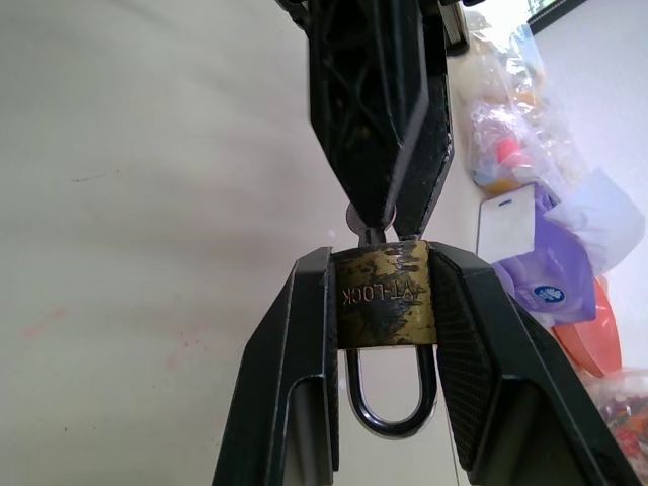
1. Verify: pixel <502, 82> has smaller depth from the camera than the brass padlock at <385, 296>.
No.
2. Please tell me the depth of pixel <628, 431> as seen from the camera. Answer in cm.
32.0 centimeters.
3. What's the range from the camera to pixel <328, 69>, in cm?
8.2 centimeters.
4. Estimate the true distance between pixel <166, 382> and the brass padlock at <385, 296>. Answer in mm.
114 millimeters.
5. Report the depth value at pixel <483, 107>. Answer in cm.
44.7 centimeters.
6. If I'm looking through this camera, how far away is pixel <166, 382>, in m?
0.159 meters.
